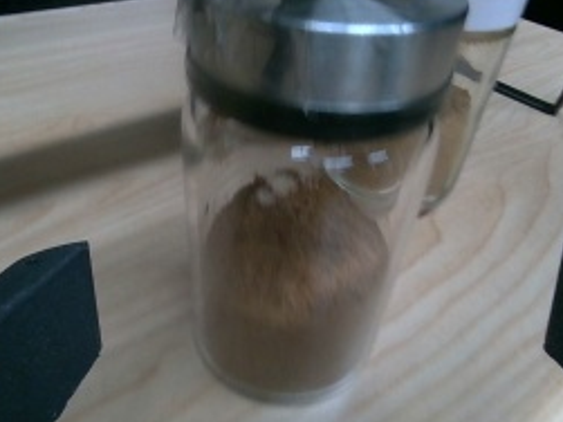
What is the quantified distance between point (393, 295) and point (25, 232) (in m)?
0.137

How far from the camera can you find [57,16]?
1.130 ft

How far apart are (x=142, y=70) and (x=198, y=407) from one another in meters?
0.220

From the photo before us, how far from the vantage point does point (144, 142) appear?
0.764 ft

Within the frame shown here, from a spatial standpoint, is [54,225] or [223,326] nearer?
[223,326]

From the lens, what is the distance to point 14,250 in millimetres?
170

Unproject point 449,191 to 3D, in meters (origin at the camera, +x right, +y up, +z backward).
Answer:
(0.075, 0.008, -0.219)

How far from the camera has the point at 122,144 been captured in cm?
22.9

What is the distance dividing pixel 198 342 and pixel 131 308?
0.028 meters

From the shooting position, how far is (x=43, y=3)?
1.077 metres

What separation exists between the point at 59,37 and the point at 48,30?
0.014 m

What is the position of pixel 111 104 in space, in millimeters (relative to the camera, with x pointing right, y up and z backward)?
(-90, 56, -258)

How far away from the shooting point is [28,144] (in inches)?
8.69

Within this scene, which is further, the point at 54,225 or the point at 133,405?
the point at 54,225

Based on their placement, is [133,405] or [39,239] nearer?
[133,405]

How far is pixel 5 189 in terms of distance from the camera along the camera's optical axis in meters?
0.195

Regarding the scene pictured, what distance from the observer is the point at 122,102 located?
26.1cm
